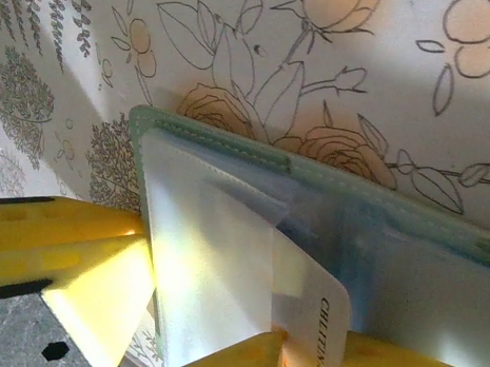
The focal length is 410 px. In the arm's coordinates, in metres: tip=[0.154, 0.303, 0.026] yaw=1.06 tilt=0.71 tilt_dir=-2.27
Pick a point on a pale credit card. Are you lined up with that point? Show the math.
Pale credit card: at (317, 329)
Spot straight below the gripper: (308, 352)
Offset right in the image ≈ 0.004 m
Offset up in the image ≈ 0.011 m
Image right, in the arm's axes = (cos(yaw), sin(yaw)) = (cos(1.06), sin(1.06)) = (0.489, 0.872)
Image up, in the arm's axes = (-sin(yaw), cos(yaw)) = (-0.872, 0.489)
Move = offset right * image right + offset up * image up = 0.004 * (0.489, 0.872) + 0.011 * (-0.872, 0.489) = (-0.008, 0.009) m
Target = tip + move = (0.154, 0.303) + (-0.008, 0.009) = (0.146, 0.312) m
Distance to move = sqrt((-0.008)^2 + 0.009^2) = 0.012 m
Lined up (within 0.02 m)? 0.012 < 0.02, so yes
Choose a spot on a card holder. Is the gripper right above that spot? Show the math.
Card holder: at (470, 291)
Spot straight below the gripper: (308, 352)
Offset right in the image ≈ 0.029 m
Offset up in the image ≈ 0.021 m
Image right, in the arm's axes = (cos(yaw), sin(yaw)) = (cos(1.06), sin(1.06)) = (0.489, 0.872)
Image up, in the arm's axes = (-sin(yaw), cos(yaw)) = (-0.872, 0.489)
Move = offset right * image right + offset up * image up = 0.029 * (0.489, 0.872) + 0.021 * (-0.872, 0.489) = (-0.004, 0.036) m
Target = tip + move = (0.154, 0.303) + (-0.004, 0.036) = (0.150, 0.339) m
Distance to move = sqrt((-0.004)^2 + 0.036^2) = 0.036 m
Lined up (within 0.02 m)? 0.036 >= 0.02, so no
